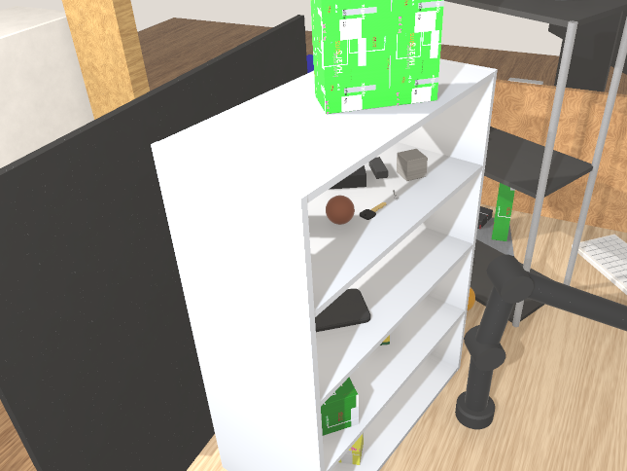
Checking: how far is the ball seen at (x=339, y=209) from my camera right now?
80.3 centimetres.
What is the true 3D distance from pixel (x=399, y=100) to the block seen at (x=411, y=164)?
15.3 centimetres.
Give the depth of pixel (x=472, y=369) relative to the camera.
103.0 centimetres.
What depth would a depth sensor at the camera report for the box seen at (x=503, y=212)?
153.4 centimetres.
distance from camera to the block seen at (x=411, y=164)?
90.8 centimetres.
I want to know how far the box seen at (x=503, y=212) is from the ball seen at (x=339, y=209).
85.9 centimetres.
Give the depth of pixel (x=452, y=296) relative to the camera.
112.3 centimetres.
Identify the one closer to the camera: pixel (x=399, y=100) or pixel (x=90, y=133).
Pixel (x=399, y=100).
